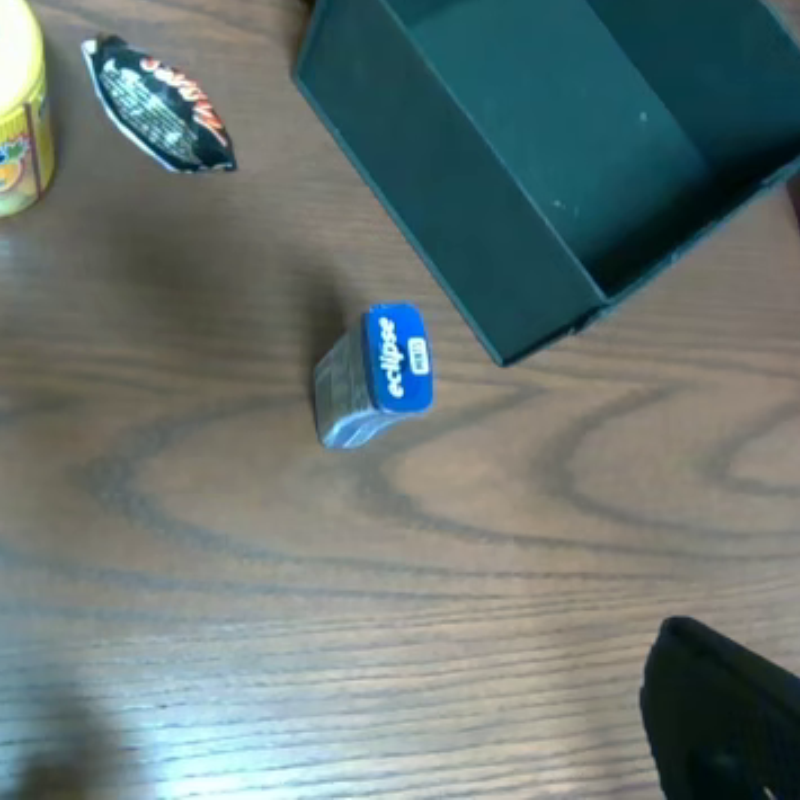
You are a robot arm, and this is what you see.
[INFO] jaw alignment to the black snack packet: left 6.6 centimetres / up 4.7 centimetres
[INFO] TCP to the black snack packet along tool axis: 27.7 centimetres
